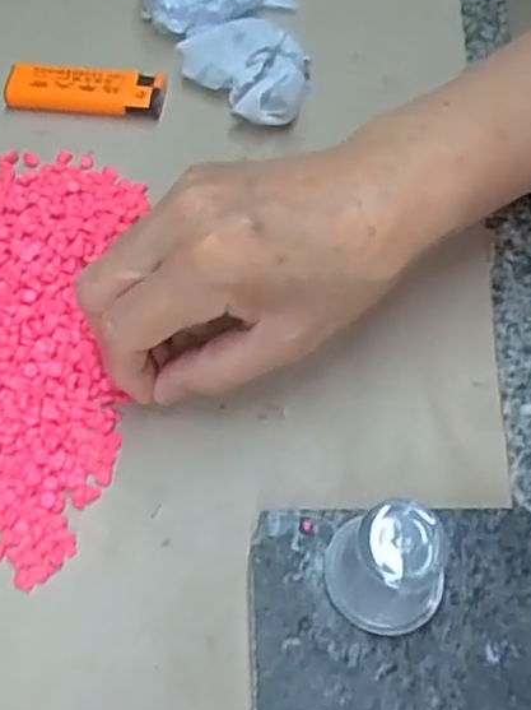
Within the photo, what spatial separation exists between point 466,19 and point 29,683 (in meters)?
0.396

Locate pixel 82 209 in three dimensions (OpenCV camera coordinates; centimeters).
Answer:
(-8.4, -6.6, 35.3)

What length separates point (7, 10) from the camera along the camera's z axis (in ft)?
1.438

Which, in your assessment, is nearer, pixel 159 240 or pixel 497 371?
pixel 159 240

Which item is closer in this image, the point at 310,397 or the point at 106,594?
the point at 106,594

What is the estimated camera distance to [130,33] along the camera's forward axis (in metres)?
0.422

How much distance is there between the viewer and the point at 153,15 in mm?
412

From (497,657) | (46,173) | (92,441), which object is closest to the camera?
(497,657)

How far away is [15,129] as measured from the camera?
396 millimetres

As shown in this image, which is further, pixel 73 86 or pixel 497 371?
pixel 73 86

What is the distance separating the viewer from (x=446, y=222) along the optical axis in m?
0.287

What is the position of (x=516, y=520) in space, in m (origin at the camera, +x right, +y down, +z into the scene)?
(0.086, 0.057, 0.284)

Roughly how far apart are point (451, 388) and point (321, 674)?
0.408 feet

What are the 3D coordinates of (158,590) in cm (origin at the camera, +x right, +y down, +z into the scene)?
(-3.9, 8.4, 28.7)

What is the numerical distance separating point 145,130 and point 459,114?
0.549 feet

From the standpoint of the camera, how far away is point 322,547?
0.276m

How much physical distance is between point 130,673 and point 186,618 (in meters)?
0.026

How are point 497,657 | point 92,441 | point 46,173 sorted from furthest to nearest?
point 46,173, point 92,441, point 497,657

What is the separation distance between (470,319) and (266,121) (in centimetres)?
13.5

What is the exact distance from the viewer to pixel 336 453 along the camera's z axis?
0.313 metres

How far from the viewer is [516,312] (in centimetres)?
35.1

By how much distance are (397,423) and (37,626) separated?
0.153m

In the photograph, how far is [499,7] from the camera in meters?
0.447
